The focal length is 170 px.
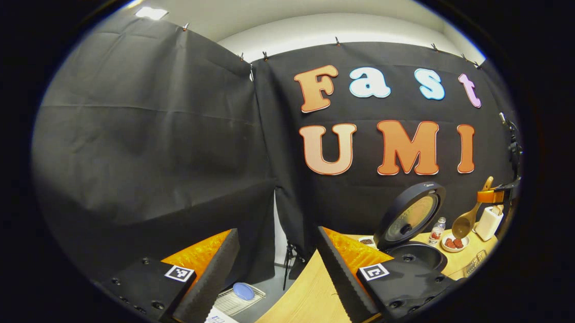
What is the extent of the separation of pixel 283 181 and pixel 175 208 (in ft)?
2.341

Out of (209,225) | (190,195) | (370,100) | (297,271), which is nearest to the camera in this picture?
(190,195)

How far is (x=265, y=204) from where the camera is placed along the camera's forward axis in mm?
960

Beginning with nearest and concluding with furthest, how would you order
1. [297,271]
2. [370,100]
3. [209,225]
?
1. [209,225]
2. [370,100]
3. [297,271]

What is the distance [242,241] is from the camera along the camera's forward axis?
77.9 centimetres

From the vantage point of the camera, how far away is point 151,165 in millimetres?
362

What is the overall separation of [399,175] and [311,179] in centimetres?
53.0

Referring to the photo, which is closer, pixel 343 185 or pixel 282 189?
pixel 343 185

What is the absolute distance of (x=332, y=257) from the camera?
0.098 meters

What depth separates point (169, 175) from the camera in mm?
418

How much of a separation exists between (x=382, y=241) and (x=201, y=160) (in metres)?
0.683

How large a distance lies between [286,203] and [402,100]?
3.373ft

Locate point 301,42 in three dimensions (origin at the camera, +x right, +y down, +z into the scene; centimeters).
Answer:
(12.8, -102.1, 92.9)

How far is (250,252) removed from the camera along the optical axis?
908 mm

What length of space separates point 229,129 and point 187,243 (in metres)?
0.595

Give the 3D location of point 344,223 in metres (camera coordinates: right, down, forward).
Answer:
(0.354, 0.424, 0.887)

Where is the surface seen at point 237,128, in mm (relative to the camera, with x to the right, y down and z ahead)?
(-253, -191, 793)

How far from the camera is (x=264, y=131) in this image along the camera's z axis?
1024 mm

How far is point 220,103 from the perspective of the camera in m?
0.695

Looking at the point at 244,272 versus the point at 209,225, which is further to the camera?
the point at 244,272

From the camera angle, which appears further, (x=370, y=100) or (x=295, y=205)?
(x=295, y=205)

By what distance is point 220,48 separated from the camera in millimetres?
710

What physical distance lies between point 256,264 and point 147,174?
3.700 ft
